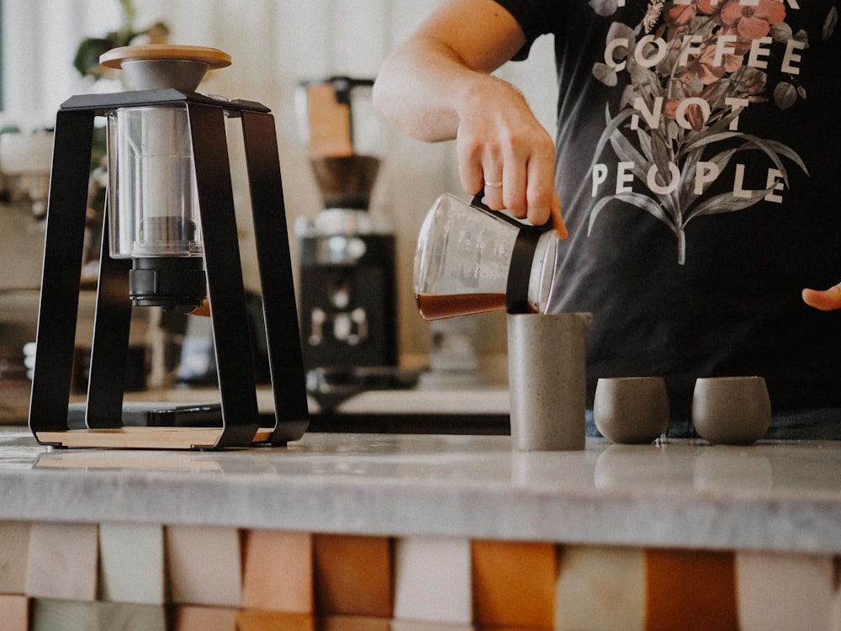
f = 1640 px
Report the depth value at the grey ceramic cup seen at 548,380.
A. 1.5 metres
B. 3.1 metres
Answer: A
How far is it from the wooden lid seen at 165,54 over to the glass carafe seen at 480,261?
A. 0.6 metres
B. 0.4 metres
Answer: B
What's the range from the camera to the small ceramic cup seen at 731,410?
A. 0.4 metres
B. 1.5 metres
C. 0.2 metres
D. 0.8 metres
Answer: B
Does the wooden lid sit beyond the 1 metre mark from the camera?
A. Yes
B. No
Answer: A
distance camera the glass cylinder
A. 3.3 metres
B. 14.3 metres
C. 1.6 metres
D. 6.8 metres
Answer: C
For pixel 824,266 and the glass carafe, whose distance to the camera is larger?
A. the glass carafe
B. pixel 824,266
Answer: B
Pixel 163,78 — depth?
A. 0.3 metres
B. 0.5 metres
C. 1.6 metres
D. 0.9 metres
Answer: C
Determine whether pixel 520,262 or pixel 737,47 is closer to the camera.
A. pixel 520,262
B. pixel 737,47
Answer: A
